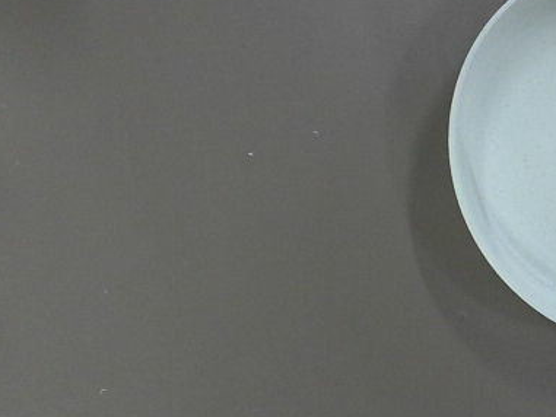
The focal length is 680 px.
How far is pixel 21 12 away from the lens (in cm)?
34.7

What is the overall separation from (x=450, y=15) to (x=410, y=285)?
14.7cm

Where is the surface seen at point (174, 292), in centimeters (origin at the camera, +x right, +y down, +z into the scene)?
(-5.1, 4.1, 33.9)

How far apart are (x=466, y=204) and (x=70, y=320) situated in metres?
0.200

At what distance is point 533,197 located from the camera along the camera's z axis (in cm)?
35.2

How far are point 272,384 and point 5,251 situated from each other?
145 mm

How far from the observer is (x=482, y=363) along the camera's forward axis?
1.135ft

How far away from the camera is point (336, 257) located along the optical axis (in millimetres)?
346

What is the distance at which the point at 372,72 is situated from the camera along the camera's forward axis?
35.6 centimetres

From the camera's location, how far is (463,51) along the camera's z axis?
360 mm

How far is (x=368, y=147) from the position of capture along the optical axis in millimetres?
352

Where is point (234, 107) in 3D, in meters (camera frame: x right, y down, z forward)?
(-0.022, -0.052, 0.349)

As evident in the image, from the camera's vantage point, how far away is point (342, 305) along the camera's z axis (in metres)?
0.344

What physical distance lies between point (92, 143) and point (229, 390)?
0.140m

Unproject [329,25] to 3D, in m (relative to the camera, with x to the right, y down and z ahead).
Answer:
(0.027, -0.097, 0.357)

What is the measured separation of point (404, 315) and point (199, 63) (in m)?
0.167

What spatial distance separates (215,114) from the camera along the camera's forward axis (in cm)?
34.9

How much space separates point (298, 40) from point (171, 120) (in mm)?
79
